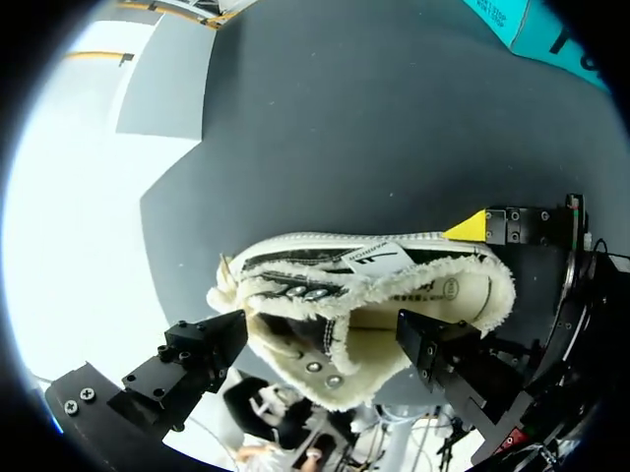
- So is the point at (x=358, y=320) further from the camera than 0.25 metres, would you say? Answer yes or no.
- No.
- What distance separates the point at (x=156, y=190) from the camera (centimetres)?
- ~34 centimetres.
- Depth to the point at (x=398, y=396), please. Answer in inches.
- ~7 inches.
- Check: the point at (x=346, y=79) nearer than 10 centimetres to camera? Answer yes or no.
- No.
